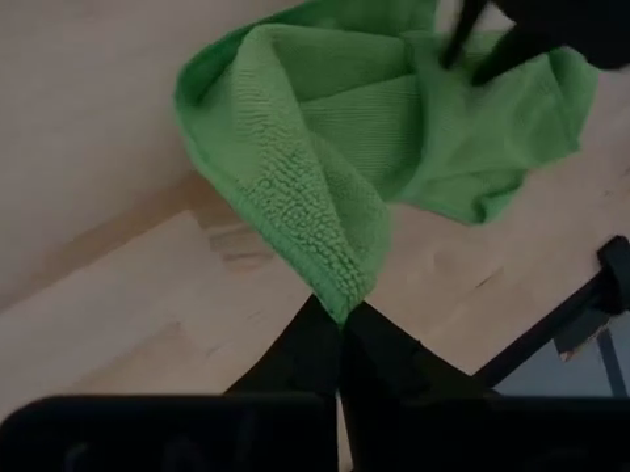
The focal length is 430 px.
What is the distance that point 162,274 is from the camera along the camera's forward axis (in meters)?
0.217

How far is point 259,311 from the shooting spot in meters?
0.241

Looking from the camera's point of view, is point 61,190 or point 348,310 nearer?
point 348,310

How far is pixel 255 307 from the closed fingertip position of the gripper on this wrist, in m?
0.138

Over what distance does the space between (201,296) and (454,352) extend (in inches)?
7.24

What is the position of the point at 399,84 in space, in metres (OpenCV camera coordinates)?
(0.045, -0.081, 0.230)

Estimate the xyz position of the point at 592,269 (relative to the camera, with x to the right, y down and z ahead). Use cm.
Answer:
(22.2, 2.7, 34.7)

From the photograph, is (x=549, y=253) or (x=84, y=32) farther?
(x=549, y=253)

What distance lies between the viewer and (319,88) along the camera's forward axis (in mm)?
220

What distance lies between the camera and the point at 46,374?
0.203 metres

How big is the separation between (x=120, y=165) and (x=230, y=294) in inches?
3.44

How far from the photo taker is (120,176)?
0.202 metres

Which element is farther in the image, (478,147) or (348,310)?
(478,147)

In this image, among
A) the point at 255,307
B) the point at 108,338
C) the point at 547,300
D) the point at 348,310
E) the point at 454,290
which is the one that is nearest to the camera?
the point at 348,310

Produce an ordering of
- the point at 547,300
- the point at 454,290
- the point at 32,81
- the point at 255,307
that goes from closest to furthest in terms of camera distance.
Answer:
the point at 32,81 < the point at 255,307 < the point at 454,290 < the point at 547,300

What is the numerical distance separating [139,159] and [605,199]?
0.338 meters

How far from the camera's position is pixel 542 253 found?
1.051 feet

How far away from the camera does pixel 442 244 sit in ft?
0.931

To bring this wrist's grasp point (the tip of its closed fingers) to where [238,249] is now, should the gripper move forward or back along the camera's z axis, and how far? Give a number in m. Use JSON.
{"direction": "forward", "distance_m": 0.121}

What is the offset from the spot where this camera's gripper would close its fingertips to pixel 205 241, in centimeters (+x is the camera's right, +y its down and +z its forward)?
(-6.4, -1.7, 11.4)

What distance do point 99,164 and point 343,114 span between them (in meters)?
0.123

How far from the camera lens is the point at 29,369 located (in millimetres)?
200

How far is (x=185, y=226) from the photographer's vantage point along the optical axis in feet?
0.715

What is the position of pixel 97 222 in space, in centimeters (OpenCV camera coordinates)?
(-10.6, -0.7, 20.2)

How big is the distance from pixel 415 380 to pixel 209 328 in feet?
0.615

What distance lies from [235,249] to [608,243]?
30.2 cm

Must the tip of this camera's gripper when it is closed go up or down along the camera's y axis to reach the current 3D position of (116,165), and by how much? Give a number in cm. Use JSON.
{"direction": "up", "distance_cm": 5.4}
